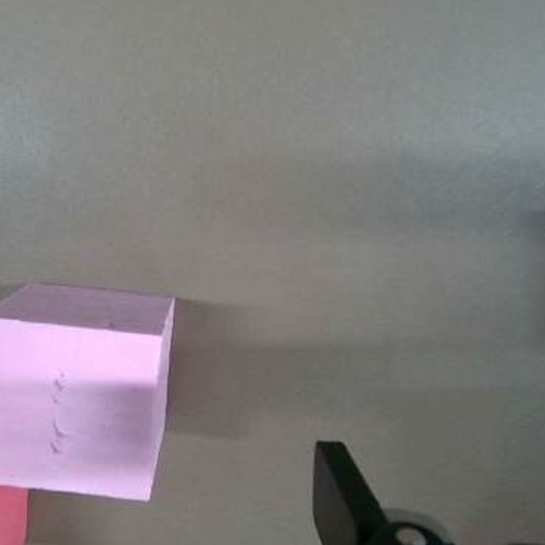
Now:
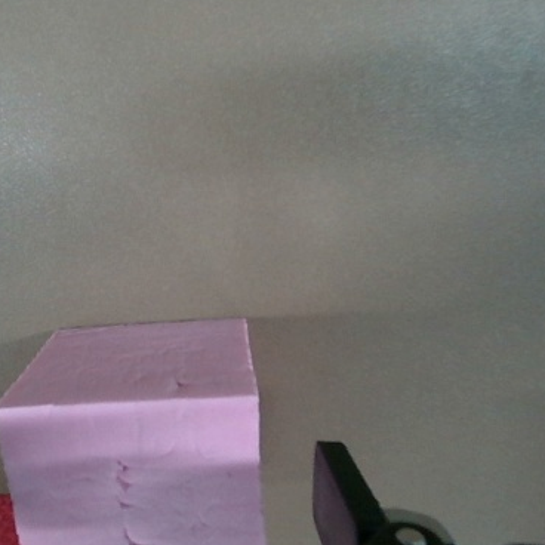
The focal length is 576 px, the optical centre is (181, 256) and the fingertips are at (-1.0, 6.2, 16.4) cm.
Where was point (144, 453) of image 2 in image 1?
[77, 366]
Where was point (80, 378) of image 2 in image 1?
[42, 310]
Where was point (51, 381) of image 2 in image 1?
[20, 309]
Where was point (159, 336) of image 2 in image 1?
[106, 297]
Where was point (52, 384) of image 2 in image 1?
[21, 310]
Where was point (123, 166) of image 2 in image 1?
[102, 167]
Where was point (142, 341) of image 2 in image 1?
[94, 298]
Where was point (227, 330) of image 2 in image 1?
[158, 302]
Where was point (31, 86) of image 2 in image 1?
[44, 97]
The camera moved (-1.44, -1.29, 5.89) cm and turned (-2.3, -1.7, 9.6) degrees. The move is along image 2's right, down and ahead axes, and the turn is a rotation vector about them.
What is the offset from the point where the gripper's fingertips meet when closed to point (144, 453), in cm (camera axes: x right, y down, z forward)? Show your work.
Same point in image 1: (77, 366)
Lens distortion: small
Without the rotation = (77, 366) rotated by (2.3, 1.7, -9.6) degrees = (113, 356)
Disparity in y = 356 - 453 = -97 px
Pixels from centre = 356 - 256 = 100 px
Depth = (focal length · move down - pixels from centre · move ahead) / disparity = (576 · (-1.29) - 100 · 5.89) / (-97) = (-743.04 - 589) / (-97) = -1332.04 / (-97) = 13.7 cm
Right of the camera = (x - centre x) · depth / focal length = (144 - 181) · 13.7 / 576 = -0.9 cm
Down from the camera = (y - centre y) · depth / focal length = (453 - 256) · 13.7 / 576 = 4.7 cm
Offset = (right, down, depth) - fingertips = (-0.9, 4.7, 13.7) - (-1.0, 6.2, 16.4) = (0.1, -1.5, -2.7) cm
Between the fingers? maybe
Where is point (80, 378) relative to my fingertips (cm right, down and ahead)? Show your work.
Same point in image 1: (42, 310)
Lens distortion: small
Without the rotation = (42, 310) rotated by (2.3, 1.7, -9.6) degrees = (69, 307)
Disparity in y = 307 - 378 = -71 px
Pixels from centre = 307 - 256 = 51 px
Depth = (focal length · move down - pixels from centre · move ahead) / disparity = (576 · (-1.29) - 51 · 5.89) / (-71) = (-743.04 - 300.39) / (-71) = -1043.43 / (-71) = 14.7 cm
Right of the camera = (x - centre x) · depth / focal length = (80 - 181) · 14.7 / 576 = -2.6 cm
Down from the camera = (y - centre y) · depth / focal length = (378 - 256) · 14.7 / 576 = 3.1 cm
Offset = (right, down, depth) - fingertips = (-2.6, 3.1, 14.7) - (-1.0, 6.2, 16.4) = (-1.6, -3.1, -1.7) cm
Between the fingers? no
